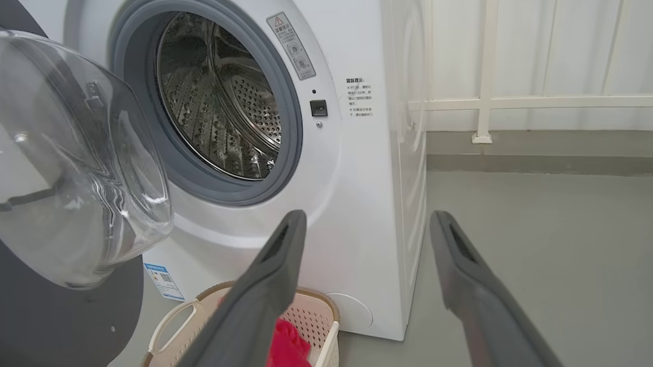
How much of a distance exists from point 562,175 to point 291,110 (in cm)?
115.2

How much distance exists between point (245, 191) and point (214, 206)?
88 millimetres

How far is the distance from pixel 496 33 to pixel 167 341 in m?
1.32

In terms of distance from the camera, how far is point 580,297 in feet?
2.05

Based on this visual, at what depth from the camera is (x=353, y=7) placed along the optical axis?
0.35 m

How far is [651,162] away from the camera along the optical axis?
0.96 m

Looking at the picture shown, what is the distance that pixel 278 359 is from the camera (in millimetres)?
511

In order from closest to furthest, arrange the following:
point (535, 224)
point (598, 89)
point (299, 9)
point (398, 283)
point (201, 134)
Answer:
point (299, 9) < point (398, 283) < point (201, 134) < point (535, 224) < point (598, 89)

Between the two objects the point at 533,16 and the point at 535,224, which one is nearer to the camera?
the point at 535,224

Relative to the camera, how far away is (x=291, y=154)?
492mm

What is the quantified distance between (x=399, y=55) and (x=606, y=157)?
107.4 centimetres

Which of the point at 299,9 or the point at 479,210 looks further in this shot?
the point at 479,210

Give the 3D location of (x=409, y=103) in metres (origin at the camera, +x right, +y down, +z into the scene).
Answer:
(0.145, -0.140, 0.542)

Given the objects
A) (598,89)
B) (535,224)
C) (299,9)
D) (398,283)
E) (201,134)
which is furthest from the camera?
(598,89)

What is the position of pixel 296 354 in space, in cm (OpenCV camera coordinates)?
(-5.2, 29.4, 53.3)

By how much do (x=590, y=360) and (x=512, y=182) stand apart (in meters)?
0.74

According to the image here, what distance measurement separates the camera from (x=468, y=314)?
73mm

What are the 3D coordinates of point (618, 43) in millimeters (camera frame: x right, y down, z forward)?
(1004, -490, 972)

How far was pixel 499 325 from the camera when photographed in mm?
63

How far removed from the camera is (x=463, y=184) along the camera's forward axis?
3.834ft

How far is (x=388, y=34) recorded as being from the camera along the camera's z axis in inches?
14.74

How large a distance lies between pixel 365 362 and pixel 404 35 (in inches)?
23.19

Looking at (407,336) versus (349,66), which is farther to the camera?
(407,336)
